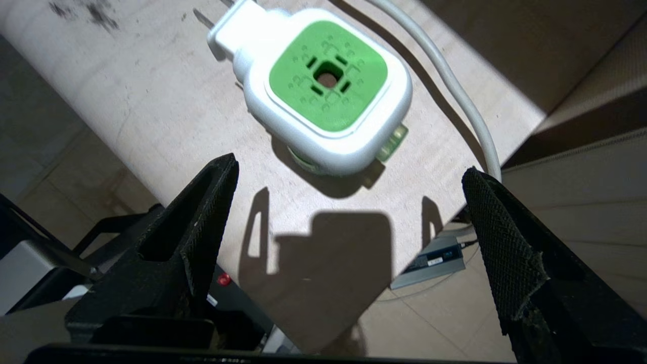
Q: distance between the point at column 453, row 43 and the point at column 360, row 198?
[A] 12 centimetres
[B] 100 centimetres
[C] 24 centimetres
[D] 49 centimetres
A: [A] 12 centimetres
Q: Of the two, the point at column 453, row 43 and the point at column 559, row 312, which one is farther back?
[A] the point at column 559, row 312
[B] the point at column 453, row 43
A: [B] the point at column 453, row 43
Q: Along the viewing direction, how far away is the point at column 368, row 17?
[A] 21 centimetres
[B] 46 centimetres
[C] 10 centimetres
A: [A] 21 centimetres
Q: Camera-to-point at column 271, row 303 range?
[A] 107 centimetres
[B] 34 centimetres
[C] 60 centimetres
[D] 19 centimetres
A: [D] 19 centimetres
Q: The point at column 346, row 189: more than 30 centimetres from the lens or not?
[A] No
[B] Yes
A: [A] No
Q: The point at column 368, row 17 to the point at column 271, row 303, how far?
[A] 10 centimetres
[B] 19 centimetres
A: [B] 19 centimetres
